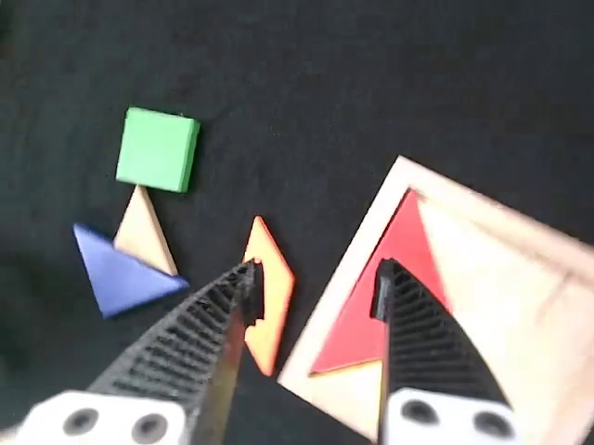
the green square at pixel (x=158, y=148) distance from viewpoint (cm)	20.5
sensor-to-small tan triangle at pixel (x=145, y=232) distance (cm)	21.4
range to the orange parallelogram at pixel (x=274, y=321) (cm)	20.3
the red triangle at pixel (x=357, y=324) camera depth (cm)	19.7
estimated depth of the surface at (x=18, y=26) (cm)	22.6
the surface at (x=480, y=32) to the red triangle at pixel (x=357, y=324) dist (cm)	14.2
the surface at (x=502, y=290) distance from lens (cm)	18.8
